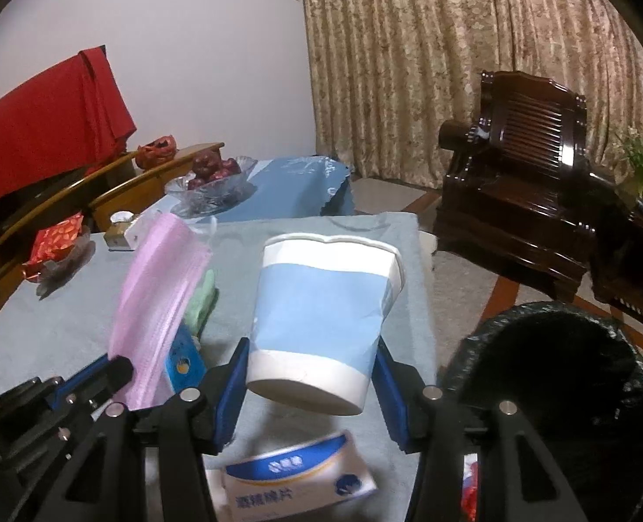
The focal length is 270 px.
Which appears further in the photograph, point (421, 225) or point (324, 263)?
point (421, 225)

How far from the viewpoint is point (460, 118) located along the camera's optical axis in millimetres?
1547

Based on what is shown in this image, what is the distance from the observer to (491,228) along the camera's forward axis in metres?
1.020

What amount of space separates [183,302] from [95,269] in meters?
0.584

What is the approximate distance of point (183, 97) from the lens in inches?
55.07

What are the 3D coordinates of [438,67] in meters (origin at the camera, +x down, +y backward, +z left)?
(-1.403, -1.434, -0.854)

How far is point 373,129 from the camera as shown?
80.95 inches

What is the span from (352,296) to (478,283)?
116.6 centimetres

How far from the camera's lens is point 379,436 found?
18.5cm

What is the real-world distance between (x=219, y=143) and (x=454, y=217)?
4.332ft

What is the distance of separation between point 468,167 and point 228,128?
5.381ft

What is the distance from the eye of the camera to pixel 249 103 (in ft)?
5.946

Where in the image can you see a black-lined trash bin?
(555, 408)

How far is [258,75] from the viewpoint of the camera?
175.9 cm

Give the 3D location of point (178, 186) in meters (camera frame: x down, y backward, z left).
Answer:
(-0.212, -0.648, 0.392)

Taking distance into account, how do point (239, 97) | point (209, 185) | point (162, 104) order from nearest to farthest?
point (209, 185), point (162, 104), point (239, 97)

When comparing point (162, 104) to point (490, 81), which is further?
point (162, 104)

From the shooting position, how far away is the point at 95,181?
920mm

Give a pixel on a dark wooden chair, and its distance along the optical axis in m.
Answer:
[525,168], 1.165 m
